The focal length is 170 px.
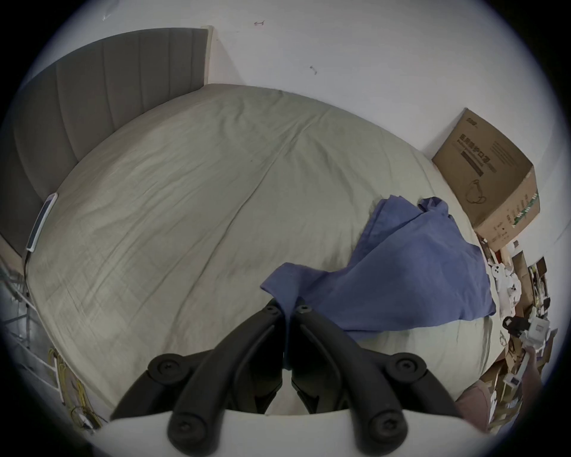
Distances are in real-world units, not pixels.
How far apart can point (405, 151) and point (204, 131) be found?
0.822 m

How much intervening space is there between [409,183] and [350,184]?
272 millimetres

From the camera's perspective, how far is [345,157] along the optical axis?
1.212 ft

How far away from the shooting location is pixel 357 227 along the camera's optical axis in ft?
0.809

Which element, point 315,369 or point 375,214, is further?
point 375,214

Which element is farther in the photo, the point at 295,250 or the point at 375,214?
the point at 375,214

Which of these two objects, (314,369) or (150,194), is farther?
(150,194)

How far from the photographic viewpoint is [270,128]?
0.372 metres

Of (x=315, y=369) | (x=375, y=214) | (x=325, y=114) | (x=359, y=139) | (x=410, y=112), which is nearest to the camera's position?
(x=315, y=369)

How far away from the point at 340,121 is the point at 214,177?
0.571m

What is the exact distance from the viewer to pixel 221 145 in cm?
29.3

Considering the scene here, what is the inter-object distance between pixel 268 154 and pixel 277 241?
18.9 cm

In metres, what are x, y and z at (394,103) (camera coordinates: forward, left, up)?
(0.634, -0.598, 0.692)

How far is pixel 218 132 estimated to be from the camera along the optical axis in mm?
322

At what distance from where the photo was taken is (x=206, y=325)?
0.135 m

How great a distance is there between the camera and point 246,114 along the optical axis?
0.405 metres

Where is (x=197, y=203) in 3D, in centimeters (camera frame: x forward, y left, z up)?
(20.8, 12.0, 3.4)

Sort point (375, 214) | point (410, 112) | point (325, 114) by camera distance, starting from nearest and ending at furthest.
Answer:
point (375, 214), point (325, 114), point (410, 112)

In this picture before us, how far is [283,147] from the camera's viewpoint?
33.1cm

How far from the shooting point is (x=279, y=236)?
0.209 metres

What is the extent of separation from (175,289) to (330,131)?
1.761ft

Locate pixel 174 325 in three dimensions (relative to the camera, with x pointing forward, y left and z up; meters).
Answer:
(0.125, 0.109, -0.095)
